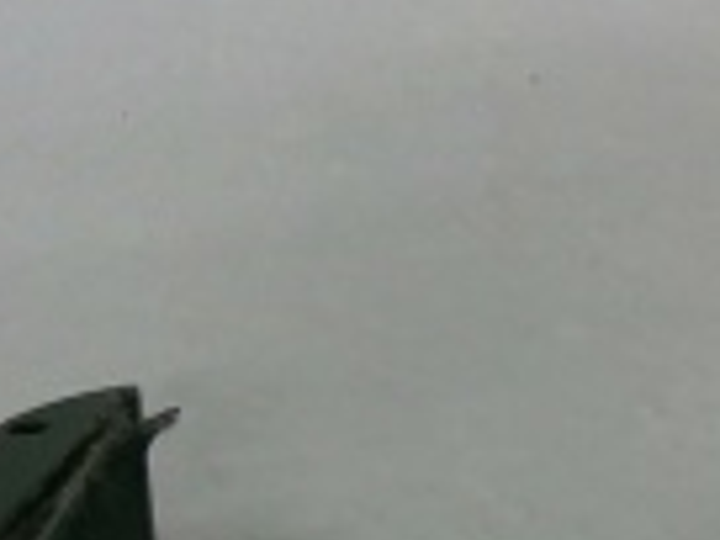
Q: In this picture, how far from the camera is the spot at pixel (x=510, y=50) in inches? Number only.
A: 5.5
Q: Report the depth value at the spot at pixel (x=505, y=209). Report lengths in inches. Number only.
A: 5.0
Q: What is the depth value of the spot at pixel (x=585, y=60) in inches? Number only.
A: 5.4
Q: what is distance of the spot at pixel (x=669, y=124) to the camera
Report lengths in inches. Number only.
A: 5.1
